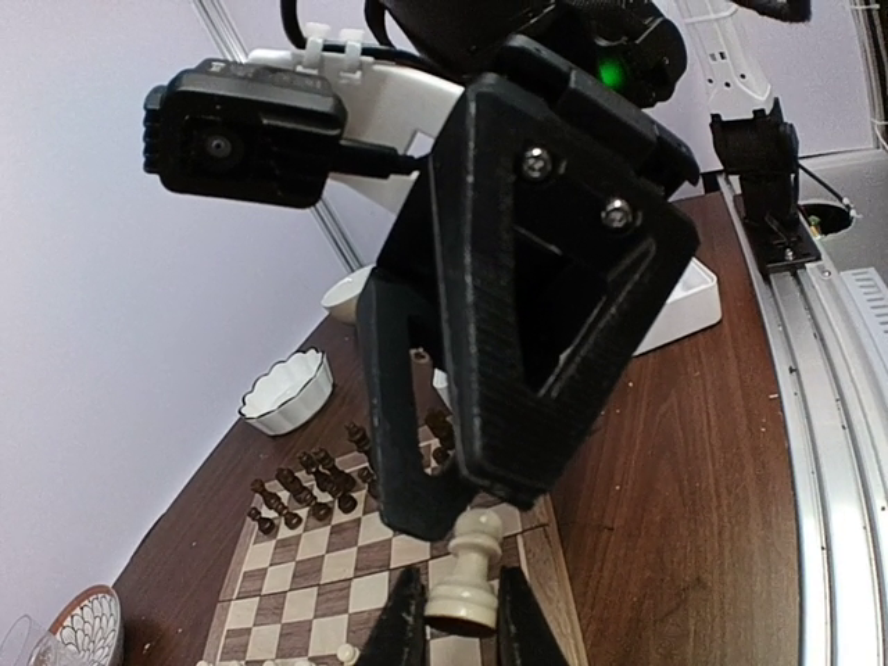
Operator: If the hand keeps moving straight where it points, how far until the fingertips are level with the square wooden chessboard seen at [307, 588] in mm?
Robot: about 138 mm
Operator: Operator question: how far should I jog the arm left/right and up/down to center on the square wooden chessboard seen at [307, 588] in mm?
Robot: 114 mm to the left / 202 mm down
